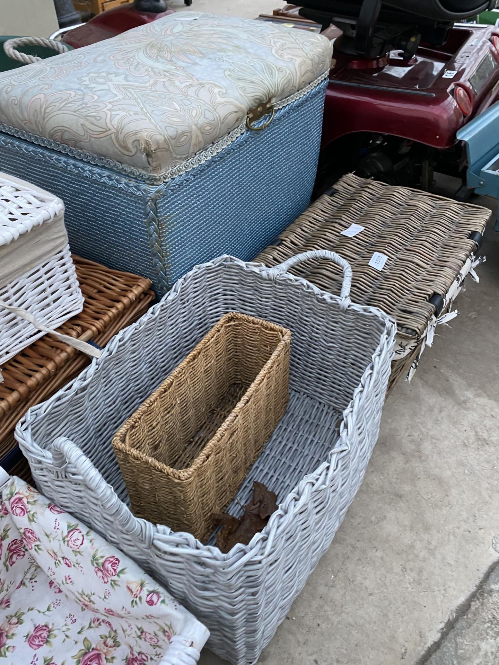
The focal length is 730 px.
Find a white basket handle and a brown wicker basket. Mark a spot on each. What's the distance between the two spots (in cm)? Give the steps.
White basket handle: pixel (99, 489), depth ≈ 85.7 cm
Brown wicker basket: pixel (398, 237), depth ≈ 137.9 cm
Offset across the image ≈ 58.2 cm
Depth offset = 137.9 - 85.7 = 52.2 cm
Straight-line distance = √(offset across the image² + depth offset²) = √(58.2² + 52.2²) = 78.2 cm
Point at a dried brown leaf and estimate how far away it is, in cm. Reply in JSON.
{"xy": [246, 519], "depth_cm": 109.7}
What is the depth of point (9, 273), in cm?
99.4
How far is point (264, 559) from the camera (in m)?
0.852
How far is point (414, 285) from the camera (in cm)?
126.7
